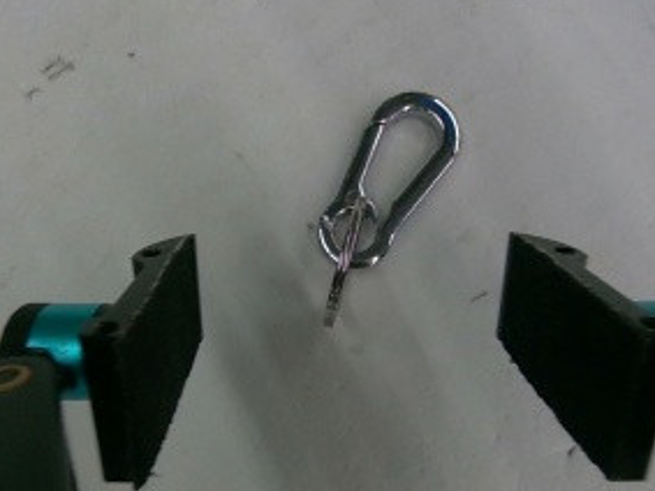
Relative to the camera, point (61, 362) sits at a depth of 3 inches.
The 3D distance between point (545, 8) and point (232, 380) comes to 5 inches.
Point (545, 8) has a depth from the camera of 5 inches.
